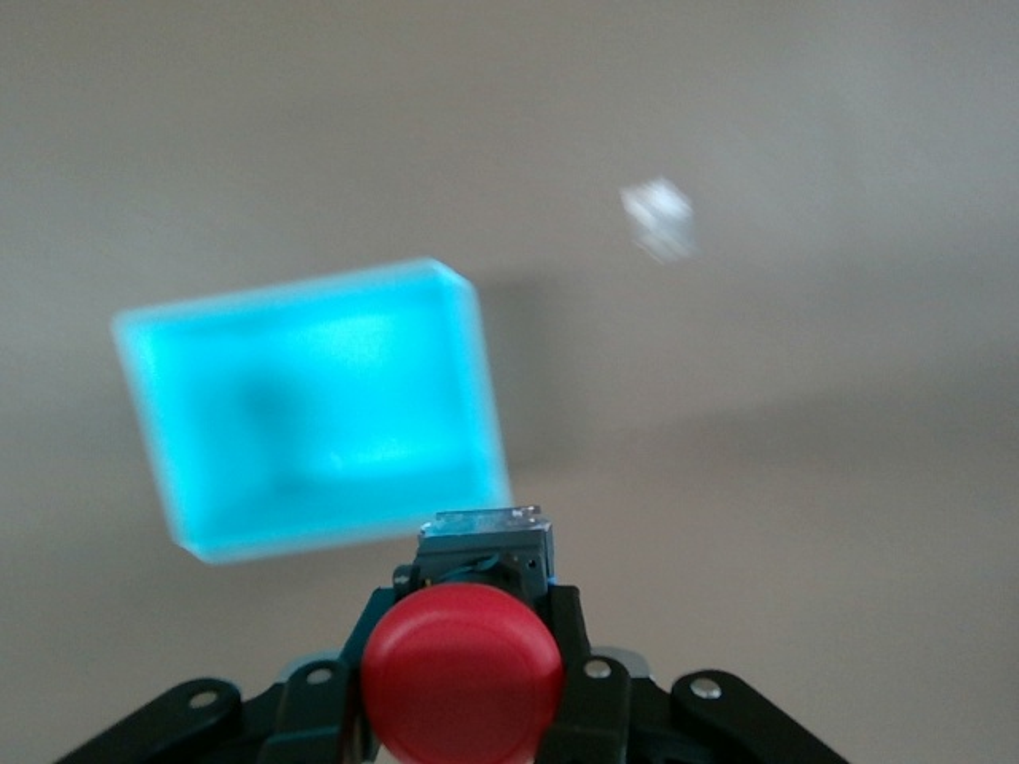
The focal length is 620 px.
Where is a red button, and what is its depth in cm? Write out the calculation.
Position in the image: (462, 669)
Opposite edges: (362, 673), (562, 673)
Apparent size = 562 - 362 = 200 px
Physical size ≈ 3.8 cm
Distance from the camera = focal length × physical size / apparent size = 620 × 3.8 / 200 = 11.8 cm
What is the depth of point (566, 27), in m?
0.298
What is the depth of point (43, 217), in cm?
31.3
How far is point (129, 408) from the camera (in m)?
0.331
